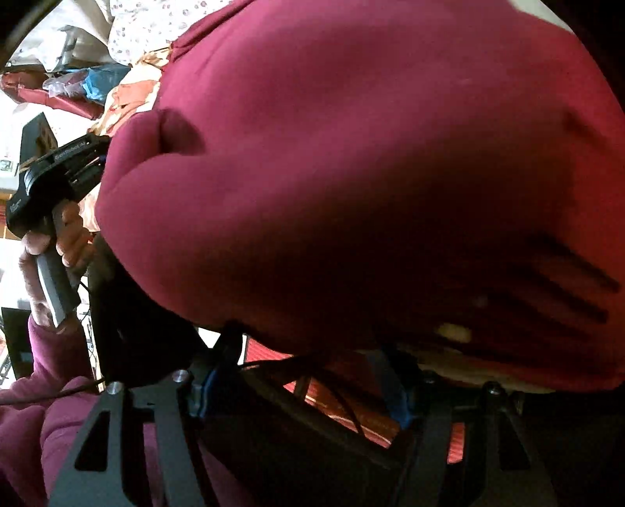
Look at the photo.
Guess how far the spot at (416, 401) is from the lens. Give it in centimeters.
6.6 centimeters
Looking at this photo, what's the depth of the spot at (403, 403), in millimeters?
70 millimeters
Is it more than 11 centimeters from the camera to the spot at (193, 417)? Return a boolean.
False
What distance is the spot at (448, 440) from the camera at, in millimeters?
46 millimeters
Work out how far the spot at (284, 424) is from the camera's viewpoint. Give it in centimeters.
23.8 centimeters
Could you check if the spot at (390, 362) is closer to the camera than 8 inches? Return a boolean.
True
